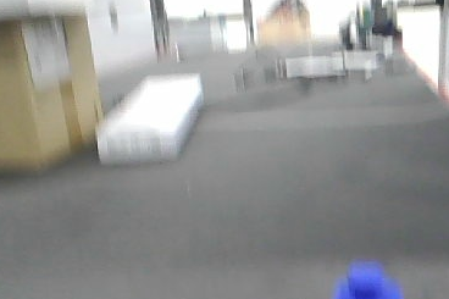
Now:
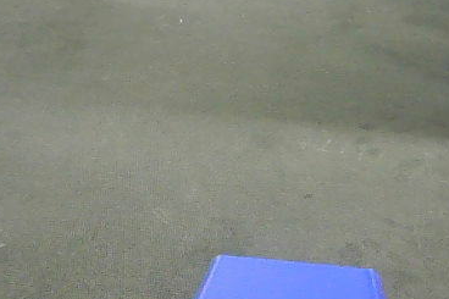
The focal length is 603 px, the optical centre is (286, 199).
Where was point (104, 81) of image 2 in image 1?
[114, 249]
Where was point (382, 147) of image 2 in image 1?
[404, 274]
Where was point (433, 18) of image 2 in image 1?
[436, 161]
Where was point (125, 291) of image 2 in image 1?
out of view
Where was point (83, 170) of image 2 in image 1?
out of view
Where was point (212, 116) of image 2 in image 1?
[224, 266]
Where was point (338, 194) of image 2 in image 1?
out of view
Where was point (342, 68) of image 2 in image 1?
[352, 211]
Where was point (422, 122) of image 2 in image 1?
[442, 247]
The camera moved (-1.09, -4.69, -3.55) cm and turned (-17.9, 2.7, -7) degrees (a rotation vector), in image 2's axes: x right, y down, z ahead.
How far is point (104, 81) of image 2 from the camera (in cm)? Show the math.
Same point in image 1: (114, 249)
Lens distortion: small
With the camera's turn undone = (114, 249) rotated by (17.9, -2.7, 7) degrees = (84, 33)
Disparity in y = 33 − 81 = -48 px
Pixels from centre = 33 − 199 = -166 px
Depth = (focal length × move down − pixels from centre × move ahead) ÷ disparity = (603 × (-4.69) − (-166) × (-3.55)) ÷ (-48) = (-2828.07 − 589.3) ÷ (-48) = -3417.37 ÷ (-48) = 71.2 cm
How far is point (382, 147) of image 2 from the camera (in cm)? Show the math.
Same point in image 1: (404, 274)
Lens distortion: small
With the camera's turn undone = (404, 274) rotated by (17.9, -2.7, 7) degrees = (377, 97)
Disparity in y = 97 − 147 = -50 px
Pixels from centre = 97 − 199 = -102 px
Depth = (focal length × move down − pixels from centre × move ahead) ÷ disparity = (603 × (-4.69) − (-102) × (-3.55)) ÷ (-50) = (-2828.07 − 362.1) ÷ (-50) = -3190.17 ÷ (-50) = 63.8 cm
